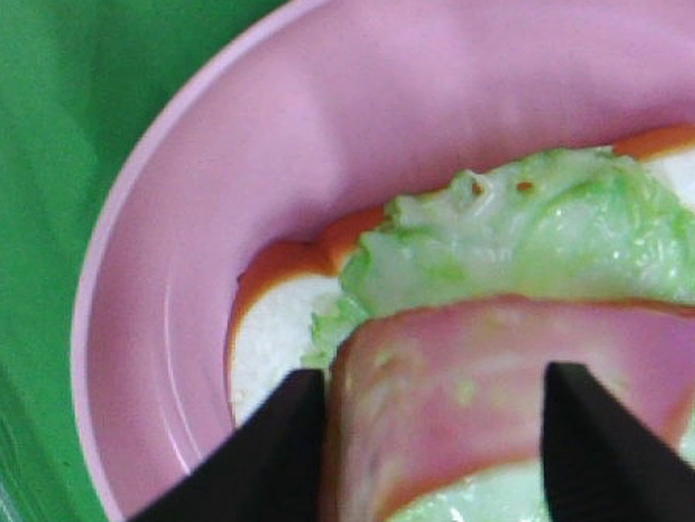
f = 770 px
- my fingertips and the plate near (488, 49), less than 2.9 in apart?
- no
